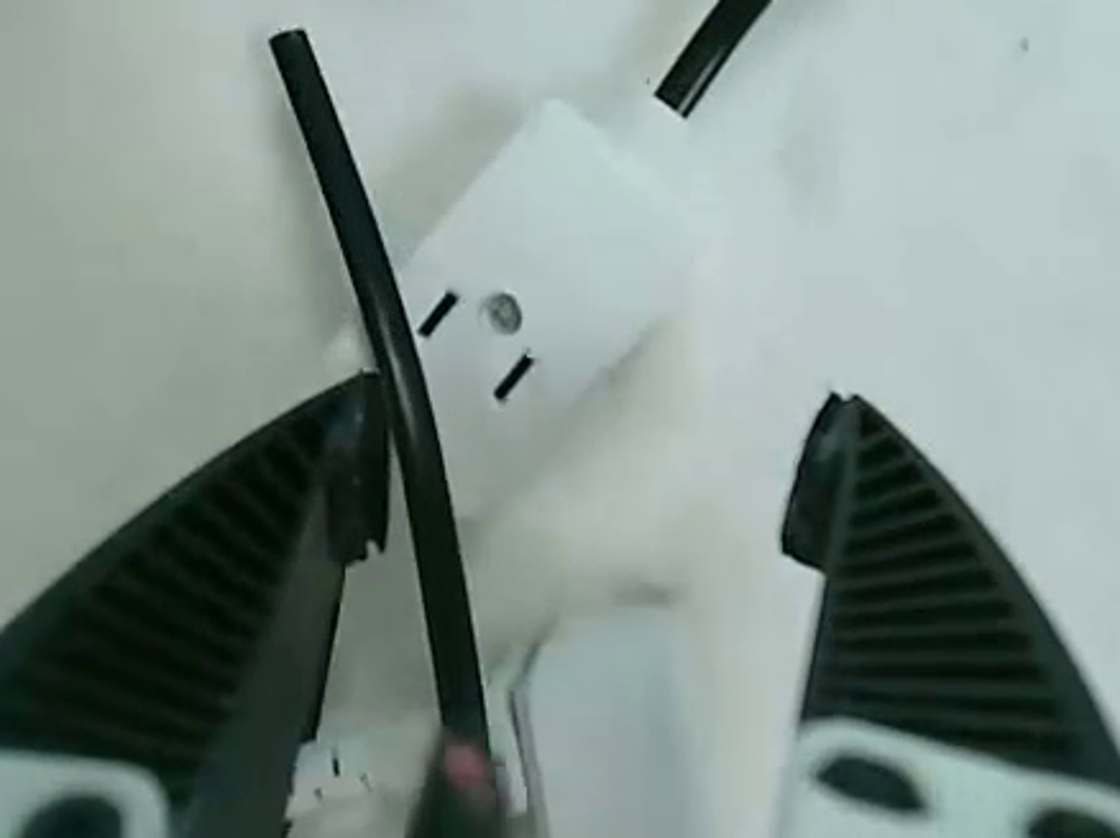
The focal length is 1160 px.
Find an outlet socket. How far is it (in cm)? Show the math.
Position in the image: (548, 264)
Edges: (448, 209), (620, 359)
Size in pixels = √((620 - 448)² + (359 - 209)²) = 228 px
Actual size ≈ 3.1 cm
Depth = focal length · actual size / size in pixels = 1160 · 3.1 / 228 = 15.8 cm
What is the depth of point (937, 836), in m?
0.07
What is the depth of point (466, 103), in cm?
16.8
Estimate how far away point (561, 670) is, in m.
0.17
